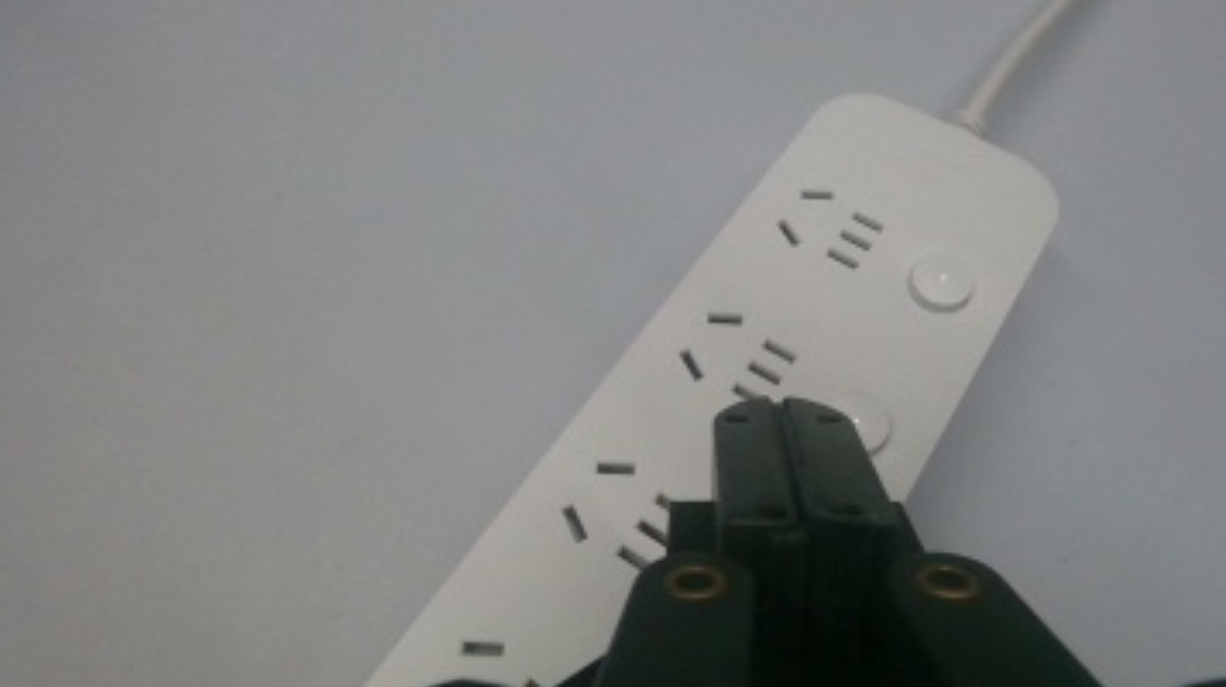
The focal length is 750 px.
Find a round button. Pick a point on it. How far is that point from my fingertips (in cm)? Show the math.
Where the fingertips would meet: at (755, 455), depth ≈ 11.2 cm
Round button: at (942, 276), depth ≈ 17.1 cm
Forward = object depth - fingertip depth = 17.1 - 11.2 = 5.9 cm
Right of the fingertips ≈ 4.8 cm
Down from the fingertips ≈ -3.7 cm
Distance = √(forward² + right² + down²) = √(5.9² + 4.8² + (-3.7)²) = 8.5 cm
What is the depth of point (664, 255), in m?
0.21
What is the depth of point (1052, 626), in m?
0.17
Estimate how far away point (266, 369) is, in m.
0.20
